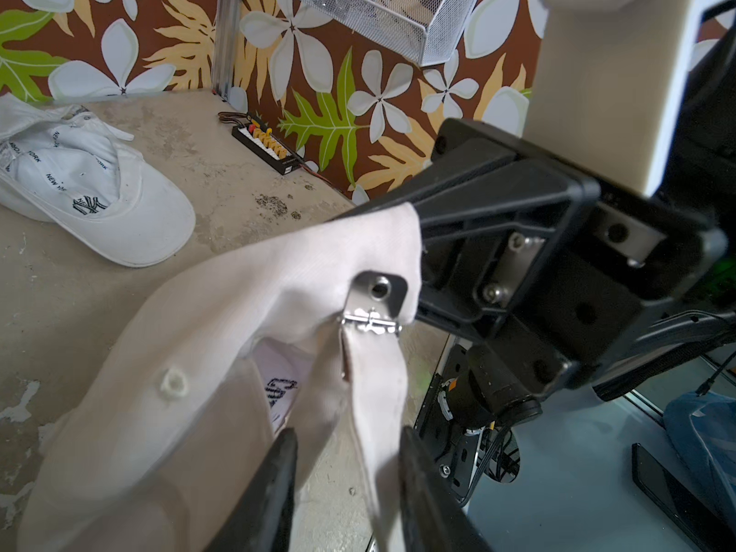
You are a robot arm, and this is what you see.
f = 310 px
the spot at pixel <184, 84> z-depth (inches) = 26.3
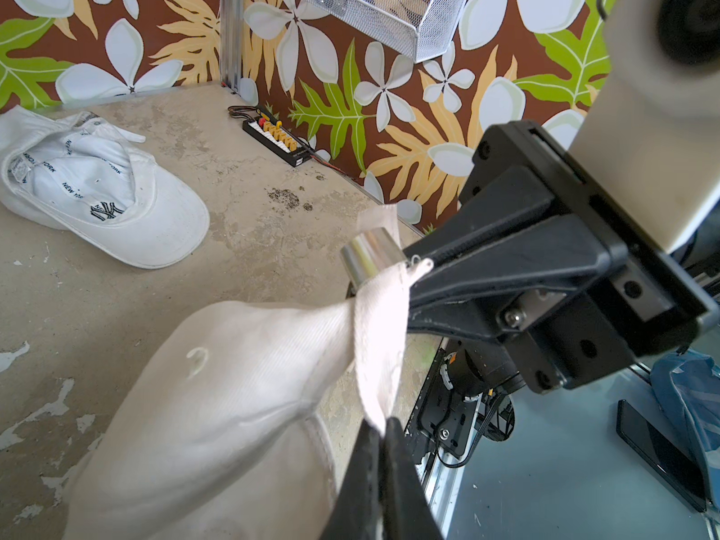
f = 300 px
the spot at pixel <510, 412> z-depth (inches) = 18.1
